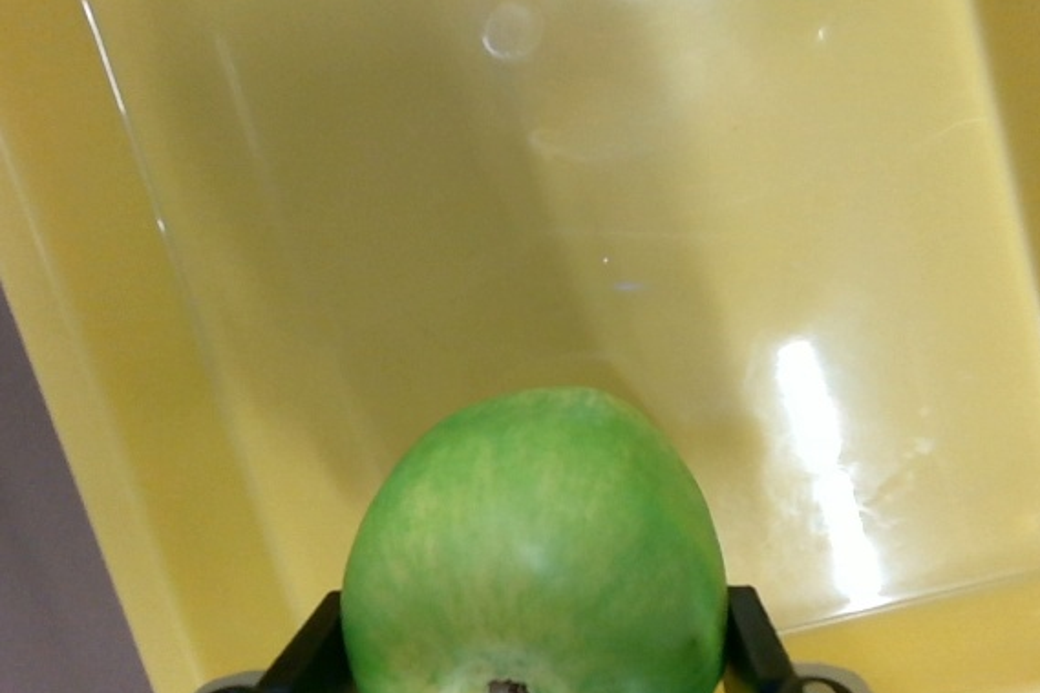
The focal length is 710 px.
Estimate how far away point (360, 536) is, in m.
0.130
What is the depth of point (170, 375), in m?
0.181
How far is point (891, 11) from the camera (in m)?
0.169
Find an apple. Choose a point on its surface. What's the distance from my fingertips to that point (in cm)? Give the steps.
Where the fingertips would meet: pixel (542, 609), depth ≈ 16.4 cm
Apple: pixel (534, 587), depth ≈ 11.5 cm
Forward = object depth - fingertip depth = 11.5 - 16.4 = -4.9 cm
Right of the fingertips ≈ 0.2 cm
Down from the fingertips ≈ -2.1 cm
Straight-line distance = √(forward² + right² + down²) = √((-4.9)² + 0.2² + (-2.1)²) = 5.3 cm
